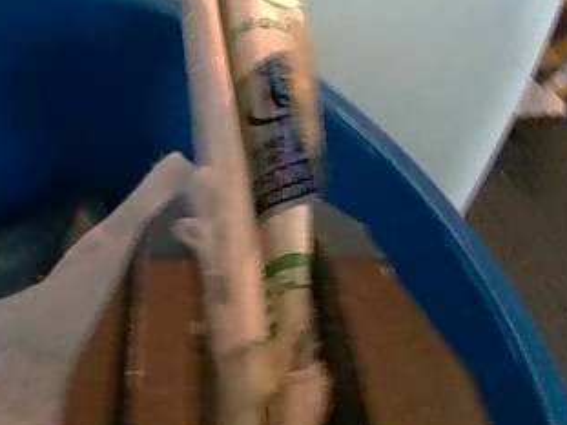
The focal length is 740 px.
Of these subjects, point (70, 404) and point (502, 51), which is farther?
point (502, 51)

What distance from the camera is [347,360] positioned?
78 millimetres

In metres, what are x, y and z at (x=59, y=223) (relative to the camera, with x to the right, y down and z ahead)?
(-0.093, 0.004, 0.296)

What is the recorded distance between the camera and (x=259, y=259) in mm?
87

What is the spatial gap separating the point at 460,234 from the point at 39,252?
0.528ft

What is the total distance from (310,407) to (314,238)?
2.0 centimetres

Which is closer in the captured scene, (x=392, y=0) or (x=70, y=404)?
(x=70, y=404)

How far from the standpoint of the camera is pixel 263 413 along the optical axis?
82mm

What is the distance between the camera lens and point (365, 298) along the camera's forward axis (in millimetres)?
84

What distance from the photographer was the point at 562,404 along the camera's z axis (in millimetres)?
222

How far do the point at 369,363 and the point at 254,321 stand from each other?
0.044 ft

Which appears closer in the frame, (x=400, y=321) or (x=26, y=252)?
(x=400, y=321)

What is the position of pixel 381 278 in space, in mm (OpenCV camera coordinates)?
(11, 7, 88)

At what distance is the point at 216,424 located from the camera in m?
0.08

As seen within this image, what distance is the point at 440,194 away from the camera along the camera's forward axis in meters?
0.26

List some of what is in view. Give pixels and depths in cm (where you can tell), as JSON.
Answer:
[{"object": "white tissue", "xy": [39, 367]}, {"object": "brown cardboard box", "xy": [412, 367], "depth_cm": 7.7}]

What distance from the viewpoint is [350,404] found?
0.08 meters

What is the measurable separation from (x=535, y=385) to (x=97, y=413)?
17.8 cm
